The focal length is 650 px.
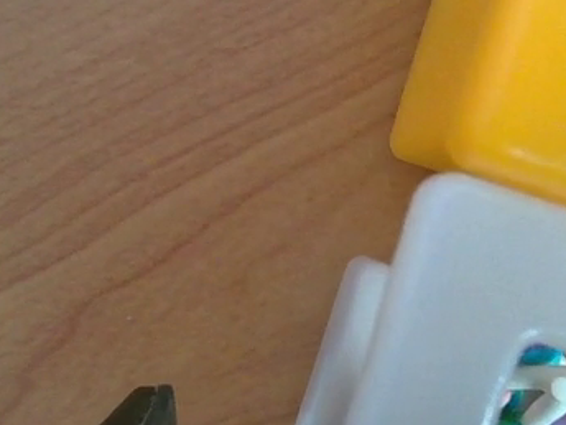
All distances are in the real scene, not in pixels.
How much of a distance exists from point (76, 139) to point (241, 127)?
0.104 ft

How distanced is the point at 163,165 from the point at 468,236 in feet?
0.244

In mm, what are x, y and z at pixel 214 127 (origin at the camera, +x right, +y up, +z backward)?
(-13, 16, -124)

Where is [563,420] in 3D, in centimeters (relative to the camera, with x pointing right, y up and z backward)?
(5.0, -3.7, -11.7)

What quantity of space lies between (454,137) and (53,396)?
91 millimetres

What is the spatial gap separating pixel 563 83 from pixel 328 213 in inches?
2.35

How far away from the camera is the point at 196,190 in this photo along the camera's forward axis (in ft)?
0.407

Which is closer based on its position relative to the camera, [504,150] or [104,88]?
[504,150]

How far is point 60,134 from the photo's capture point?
0.122 metres

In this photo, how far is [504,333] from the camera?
6.2 cm

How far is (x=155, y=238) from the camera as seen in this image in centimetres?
12.4

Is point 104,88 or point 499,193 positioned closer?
point 499,193

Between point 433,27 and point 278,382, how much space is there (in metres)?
0.072

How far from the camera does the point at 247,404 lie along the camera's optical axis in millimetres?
125

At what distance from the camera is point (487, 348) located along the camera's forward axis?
6.2 centimetres

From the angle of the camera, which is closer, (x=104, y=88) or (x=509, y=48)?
(x=509, y=48)

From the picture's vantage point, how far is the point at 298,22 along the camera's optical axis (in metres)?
0.124

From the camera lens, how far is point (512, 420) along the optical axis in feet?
0.383

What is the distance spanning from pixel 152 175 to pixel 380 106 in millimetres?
46

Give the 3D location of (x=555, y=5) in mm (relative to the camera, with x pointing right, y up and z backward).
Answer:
(31, 23, -72)

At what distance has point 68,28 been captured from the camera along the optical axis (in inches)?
4.80
